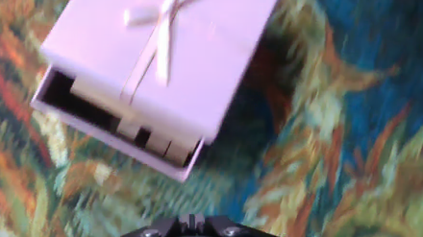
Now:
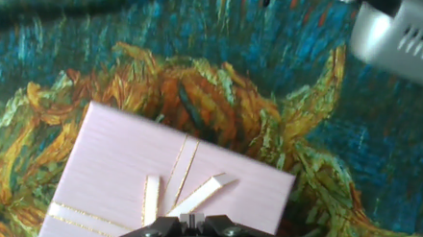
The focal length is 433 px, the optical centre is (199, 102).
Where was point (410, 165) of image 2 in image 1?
[372, 11]
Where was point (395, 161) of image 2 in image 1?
[361, 7]
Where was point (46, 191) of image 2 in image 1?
hidden
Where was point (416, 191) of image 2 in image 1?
[377, 33]
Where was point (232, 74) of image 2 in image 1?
out of view
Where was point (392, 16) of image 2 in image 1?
out of view
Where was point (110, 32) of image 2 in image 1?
out of view
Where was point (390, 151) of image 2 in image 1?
out of view
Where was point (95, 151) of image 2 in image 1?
out of view
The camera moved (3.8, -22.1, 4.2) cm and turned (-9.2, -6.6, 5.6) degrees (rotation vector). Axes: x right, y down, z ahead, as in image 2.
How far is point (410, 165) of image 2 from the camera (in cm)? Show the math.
Same point in image 1: (372, 11)
Lens distortion: small
Without the rotation = (372, 11) rotated by (9.2, 6.6, -5.6) degrees = (430, -94)
Parallax in y = -94 - 165 = -259 px
Pixels from centre = -94 - 102 = -196 px
Depth = (focal length * move down - pixels from centre * move ahead) / parallax = (433 * (-22.1) - (-196) * 4.2) / (-259) = (-9569.3 - (-823.2)) / (-259) = -8746.1 / (-259) = 33.8 cm
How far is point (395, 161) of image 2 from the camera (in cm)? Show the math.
Same point in image 1: (361, 7)
Lens distortion: small
Without the rotation = (361, 7) rotated by (9.2, 6.6, -5.6) degrees = (417, -97)
Parallax in y = -97 - 161 = -258 px
Pixels from centre = -97 - 102 = -199 px
Depth = (focal length * move down - pixels from centre * move ahead) / parallax = (433 * (-22.1) - (-199) * 4.2) / (-258) = (-9569.3 - (-835.8)) / (-258) = -8733.5 / (-258) = 33.9 cm
